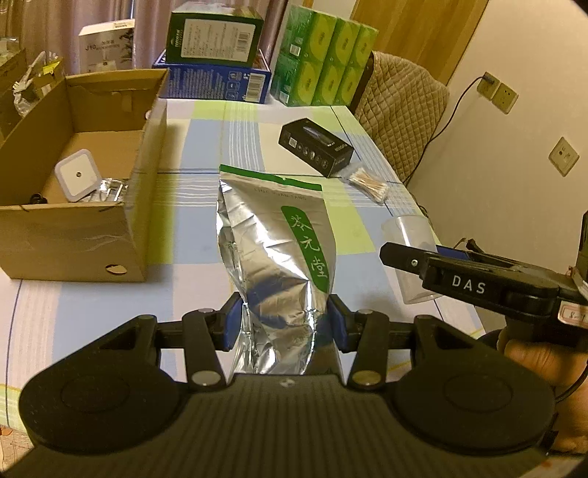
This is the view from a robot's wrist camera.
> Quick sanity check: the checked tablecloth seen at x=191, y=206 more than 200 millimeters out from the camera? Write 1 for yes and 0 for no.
1
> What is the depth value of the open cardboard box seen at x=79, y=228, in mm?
Roughly 192 millimeters
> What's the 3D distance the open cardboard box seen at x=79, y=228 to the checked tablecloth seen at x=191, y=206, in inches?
Roughly 7.7 inches
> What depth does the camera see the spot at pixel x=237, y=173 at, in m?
Roughly 0.163 meters
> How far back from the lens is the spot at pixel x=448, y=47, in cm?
Roughly 72.1 centimeters
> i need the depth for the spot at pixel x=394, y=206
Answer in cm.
Roughly 50.8 centimeters
